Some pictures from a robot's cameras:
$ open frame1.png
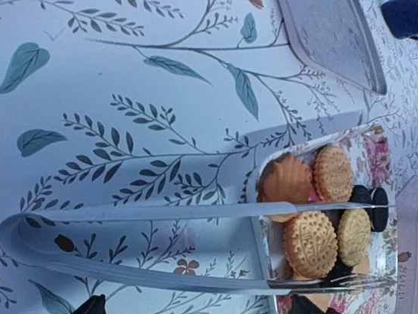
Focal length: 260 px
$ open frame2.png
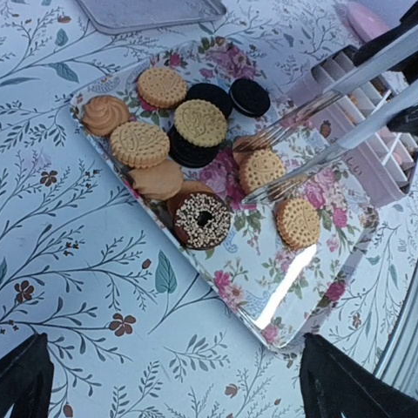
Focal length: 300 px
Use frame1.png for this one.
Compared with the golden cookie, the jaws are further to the left in the image.
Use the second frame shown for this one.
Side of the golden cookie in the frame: left.
